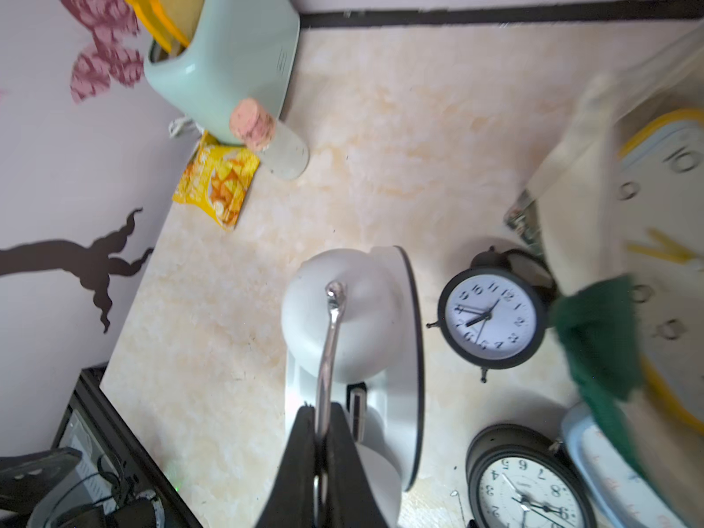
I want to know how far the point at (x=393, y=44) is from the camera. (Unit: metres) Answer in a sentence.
The depth is 0.411 m.

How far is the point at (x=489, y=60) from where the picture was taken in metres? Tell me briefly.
About 0.362 m.

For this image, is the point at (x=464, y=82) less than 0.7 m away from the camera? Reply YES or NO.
YES

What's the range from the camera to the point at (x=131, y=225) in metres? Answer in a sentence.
I'd estimate 0.531 m.

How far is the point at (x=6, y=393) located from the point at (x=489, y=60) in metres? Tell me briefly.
~0.864 m

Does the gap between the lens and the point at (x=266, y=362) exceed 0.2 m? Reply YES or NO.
YES

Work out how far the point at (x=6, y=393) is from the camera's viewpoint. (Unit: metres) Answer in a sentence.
I'd estimate 0.445 m.

